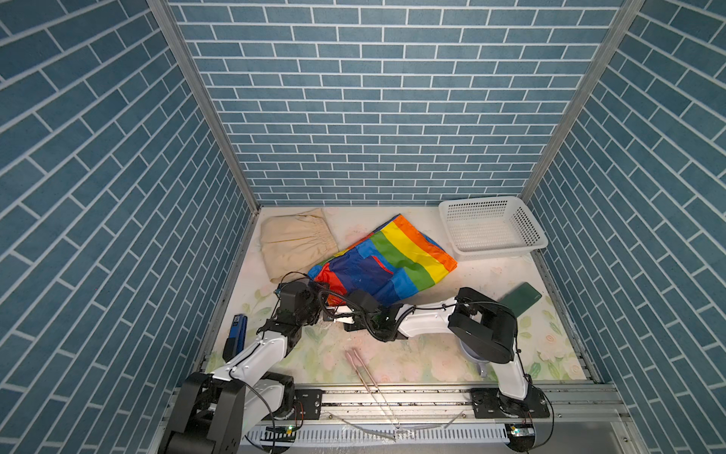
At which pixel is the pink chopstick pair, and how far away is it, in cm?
(360, 361), 79.8 cm
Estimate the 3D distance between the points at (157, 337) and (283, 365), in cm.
33.0
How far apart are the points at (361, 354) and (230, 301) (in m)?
0.484
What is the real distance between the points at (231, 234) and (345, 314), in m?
0.616
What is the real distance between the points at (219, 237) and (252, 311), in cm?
30.0
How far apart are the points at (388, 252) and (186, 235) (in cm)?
66.1
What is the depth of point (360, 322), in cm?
77.9
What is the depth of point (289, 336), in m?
0.629
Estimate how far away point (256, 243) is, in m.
1.112
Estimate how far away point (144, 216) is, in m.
0.673
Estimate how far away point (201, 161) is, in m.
0.907
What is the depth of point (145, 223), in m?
0.680
